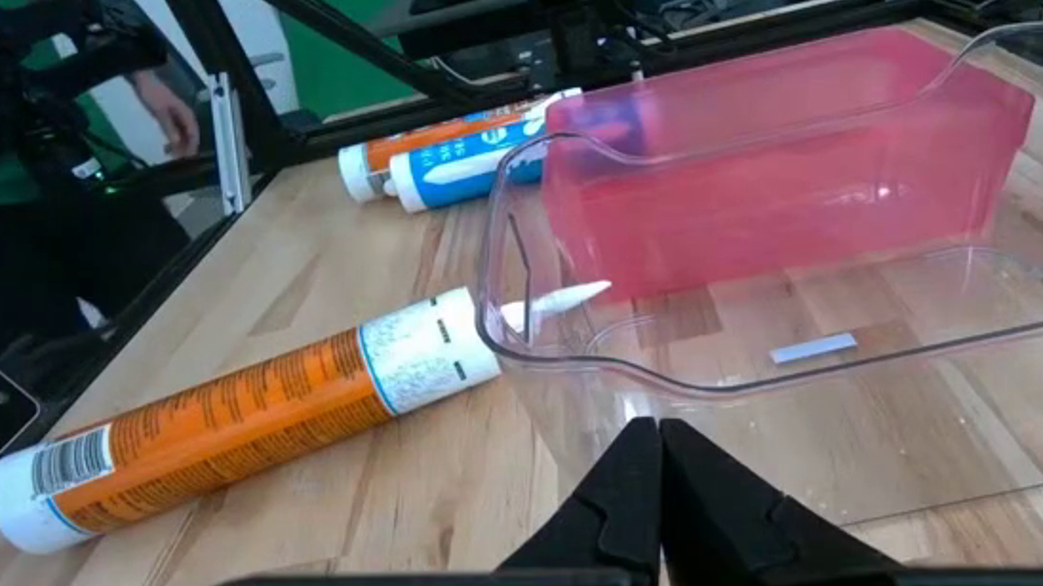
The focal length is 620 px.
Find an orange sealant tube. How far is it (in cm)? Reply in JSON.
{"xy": [86, 484], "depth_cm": 25.5}
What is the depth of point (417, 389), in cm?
28.8
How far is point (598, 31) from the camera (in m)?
0.655
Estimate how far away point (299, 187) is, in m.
0.635
